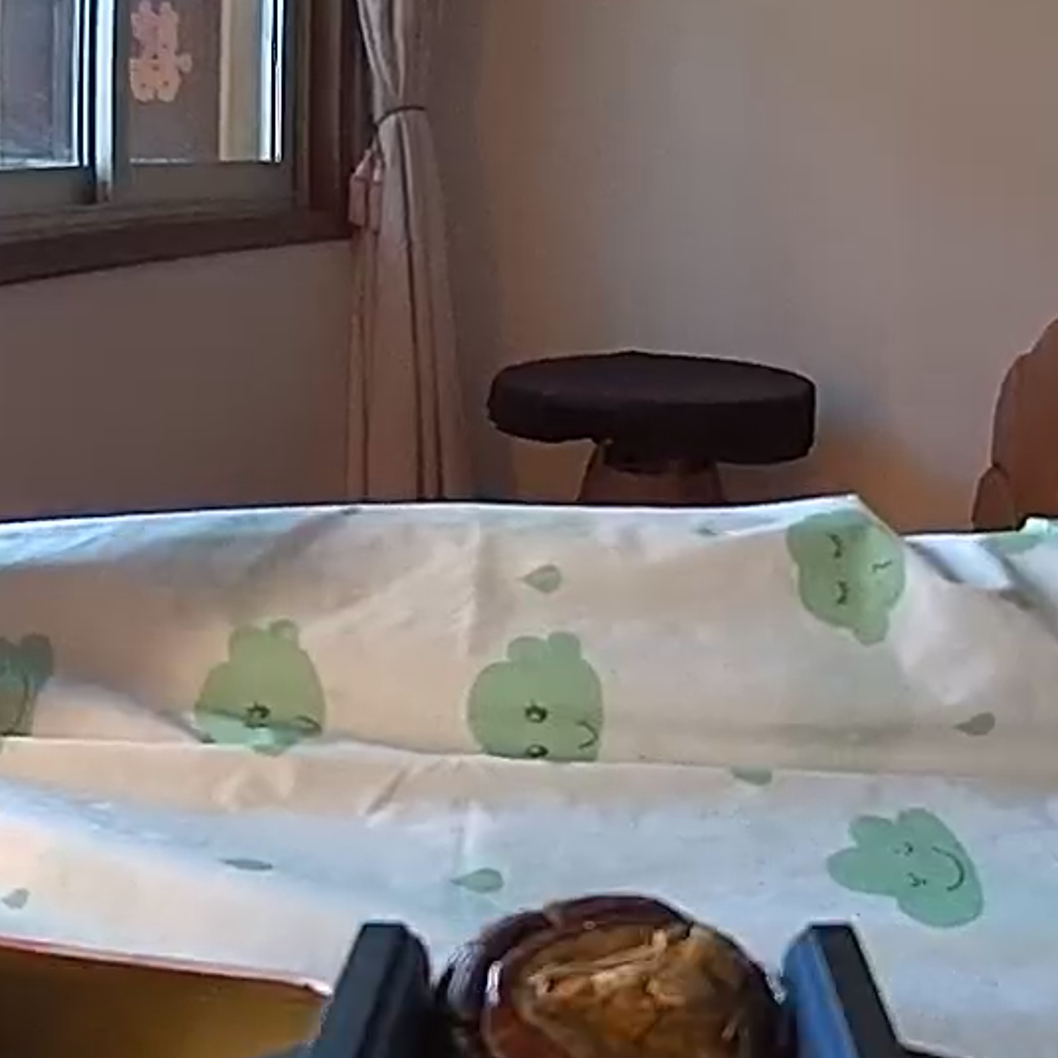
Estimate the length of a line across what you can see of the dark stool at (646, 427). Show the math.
True size ≈ 56.1 cm
Edge pixels: (493, 423), (812, 432)
Size in pixels = √((812 - 493)² + (432 - 423)²) = 319 px
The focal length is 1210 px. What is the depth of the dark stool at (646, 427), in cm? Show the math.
Distance = focal length · true size / size in pixels = 1210 · 56.1 / 319 = 212.8 cm
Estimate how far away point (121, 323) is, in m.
1.655
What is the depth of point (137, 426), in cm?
172.9
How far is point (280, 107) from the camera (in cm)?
208.4
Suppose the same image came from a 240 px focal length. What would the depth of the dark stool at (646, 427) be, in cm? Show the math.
Distance = focal length · true size / size in pixels = 240 · 56.1 / 319 = 42.2 cm
